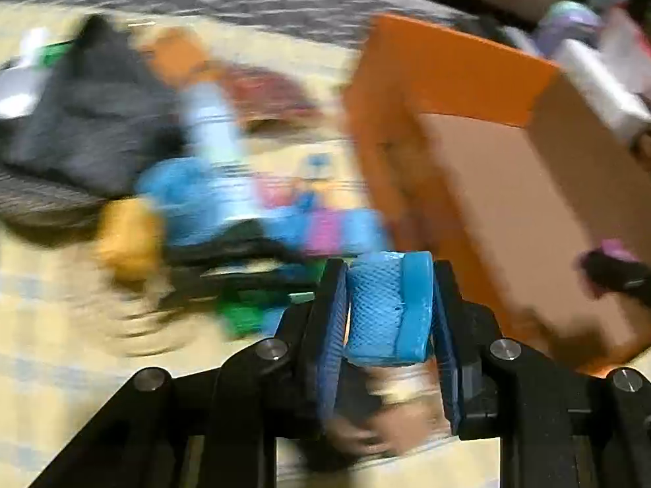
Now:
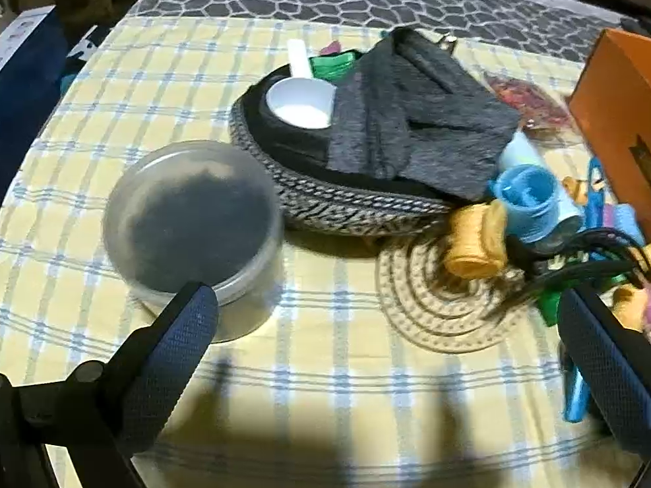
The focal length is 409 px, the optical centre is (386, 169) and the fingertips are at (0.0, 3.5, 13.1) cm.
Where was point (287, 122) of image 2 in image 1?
out of view
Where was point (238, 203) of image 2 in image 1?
out of view
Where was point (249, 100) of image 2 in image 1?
out of view
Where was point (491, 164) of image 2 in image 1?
[134, 155]
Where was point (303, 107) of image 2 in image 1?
[16, 96]
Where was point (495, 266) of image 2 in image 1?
[143, 266]
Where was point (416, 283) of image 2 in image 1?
[95, 278]
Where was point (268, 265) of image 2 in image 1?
out of view
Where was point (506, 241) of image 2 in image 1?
[160, 240]
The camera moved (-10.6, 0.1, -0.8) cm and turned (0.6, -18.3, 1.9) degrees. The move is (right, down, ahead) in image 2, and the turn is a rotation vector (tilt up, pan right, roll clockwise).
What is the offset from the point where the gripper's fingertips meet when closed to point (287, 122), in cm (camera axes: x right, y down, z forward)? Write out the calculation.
In image 1: out of view, so can't triangulate
Estimated depth ≈ 21.0 cm
Right of the camera = (x − centre x) × depth ÷ focal length = (287 − 386) × 21.0 ÷ 409 = -5.1 cm
Down from the camera = (y − centre y) × depth ÷ focal length = (122 − 169) × 21.0 ÷ 409 = -2.4 cm
Offset = (right, down, depth) − fingertips = (-5.1, -2.4, 21.0) − (0.0, 3.5, 13.1) = (-5.1, -5.9, 7.9) cm
Between the fingers? no
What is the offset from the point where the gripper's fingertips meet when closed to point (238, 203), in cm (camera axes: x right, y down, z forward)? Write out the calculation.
In image 1: out of view, so can't triangulate
Estimated depth ≈ 17.2 cm
Right of the camera ≈ -6.5 cm
Down from the camera ≈ 1.5 cm
Offset = (right, down, depth) − fingertips = (-6.5, 1.5, 17.2) − (0.0, 3.5, 13.1) = (-6.5, -2.0, 4.1) cm
Between the fingers? no
